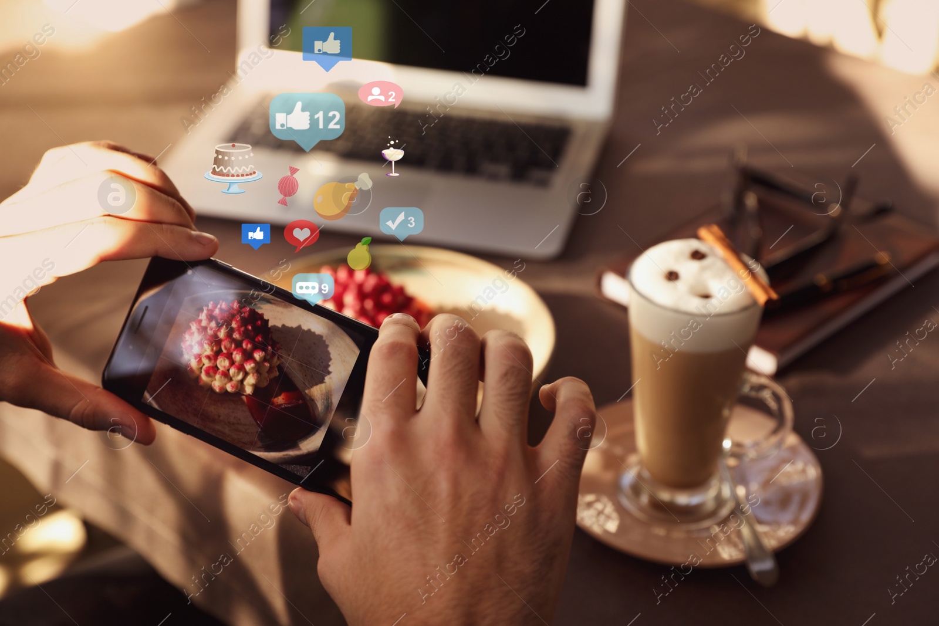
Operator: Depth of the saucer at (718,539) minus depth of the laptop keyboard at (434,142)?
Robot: About -11.2 in
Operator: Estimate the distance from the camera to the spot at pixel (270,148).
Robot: About 36.0 in
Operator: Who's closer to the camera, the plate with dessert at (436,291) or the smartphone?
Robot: The smartphone
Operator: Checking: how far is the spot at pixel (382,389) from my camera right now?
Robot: About 22.2 in
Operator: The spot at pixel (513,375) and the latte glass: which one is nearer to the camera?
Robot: The spot at pixel (513,375)
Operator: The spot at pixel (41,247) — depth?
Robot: About 25.5 in
